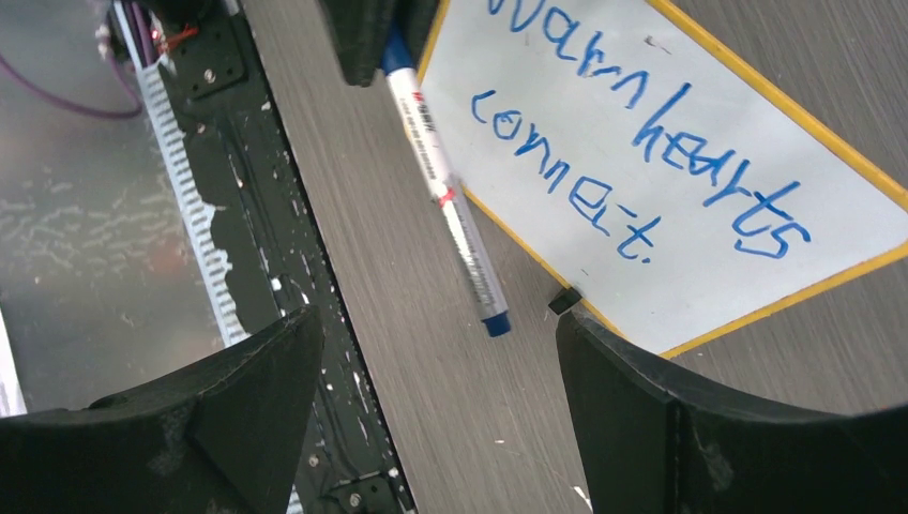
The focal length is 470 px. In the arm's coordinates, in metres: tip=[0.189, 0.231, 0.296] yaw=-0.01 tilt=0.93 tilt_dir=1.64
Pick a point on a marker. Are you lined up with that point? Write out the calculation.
Marker: pixel (442, 182)
Going straight down, the gripper lands at: (476, 298)
Error right in the picture ≈ 0.000 m
Error up in the picture ≈ 0.047 m
Picture right, in the arm's axes = (cos(yaw), sin(yaw)) = (cos(-0.01), sin(-0.01)) = (1.000, -0.010)
Picture up, in the arm's axes = (-sin(yaw), cos(yaw)) = (0.010, 1.000)
Move = error right * picture right + error up * picture up = 0.000 * (1.000, -0.010) + 0.047 * (0.010, 1.000) = (0.000, 0.047) m
Target = tip + move = (0.189, 0.231) + (0.000, 0.047) = (0.189, 0.278) m
Length of the move = sqrt(0.000^2 + 0.047^2) = 0.047 m
Lined up (within 0.02 m)? 0.047 >= 0.02, so no
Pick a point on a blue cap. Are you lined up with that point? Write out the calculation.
Blue cap: pixel (496, 323)
Going straight down, the gripper lands at: (476, 298)
Error right in the picture ≈ 0.018 m
Error up in the picture ≈ -0.002 m
Picture right, in the arm's axes = (cos(yaw), sin(yaw)) = (cos(-0.01), sin(-0.01)) = (1.000, -0.010)
Picture up, in the arm's axes = (-sin(yaw), cos(yaw)) = (0.010, 1.000)
Move = error right * picture right + error up * picture up = 0.018 * (1.000, -0.010) + (-0.002) * (0.010, 1.000) = (0.018, -0.002) m
Target = tip + move = (0.189, 0.231) + (0.018, -0.002) = (0.207, 0.229) m
Length of the move = sqrt(0.018^2 + (-0.002)^2) = 0.018 m
Lined up (within 0.02 m)? 0.018 < 0.02, so yes
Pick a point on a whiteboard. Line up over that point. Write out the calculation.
Whiteboard: pixel (695, 209)
Going straight down, the gripper lands at: (476, 298)
Error right in the picture ≈ 0.141 m
Error up in the picture ≈ 0.058 m
Picture right, in the arm's axes = (cos(yaw), sin(yaw)) = (cos(-0.01), sin(-0.01)) = (1.000, -0.010)
Picture up, in the arm's axes = (-sin(yaw), cos(yaw)) = (0.010, 1.000)
Move = error right * picture right + error up * picture up = 0.141 * (1.000, -0.010) + 0.058 * (0.010, 1.000) = (0.142, 0.057) m
Target = tip + move = (0.189, 0.231) + (0.142, 0.057) = (0.331, 0.288) m
Length of the move = sqrt(0.142^2 + 0.057^2) = 0.153 m
Already lined up (within 0.02 m)? 0.153 >= 0.02, so no
